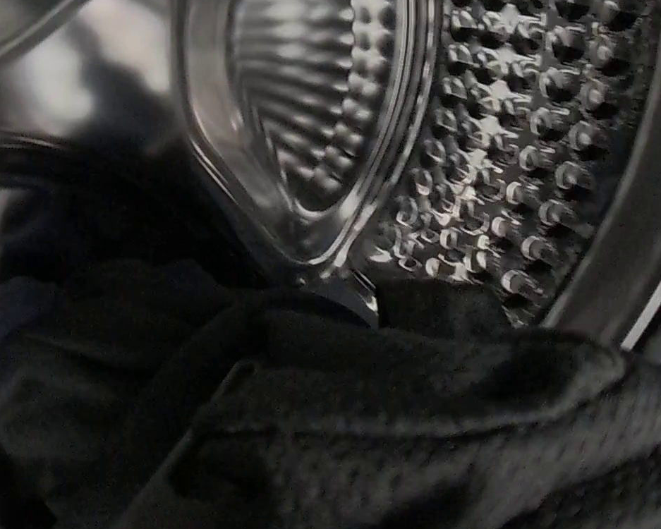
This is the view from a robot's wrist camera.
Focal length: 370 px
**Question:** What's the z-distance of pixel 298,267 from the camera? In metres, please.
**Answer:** 0.325 metres.

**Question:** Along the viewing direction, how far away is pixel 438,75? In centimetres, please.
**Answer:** About 27.5 centimetres from the camera.

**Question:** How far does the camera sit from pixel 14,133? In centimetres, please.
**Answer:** Depth: 13.3 centimetres.

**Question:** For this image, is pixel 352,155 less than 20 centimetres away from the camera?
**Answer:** No

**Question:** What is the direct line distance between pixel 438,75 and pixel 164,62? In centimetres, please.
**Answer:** I get 22.2 centimetres.

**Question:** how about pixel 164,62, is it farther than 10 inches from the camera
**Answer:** No

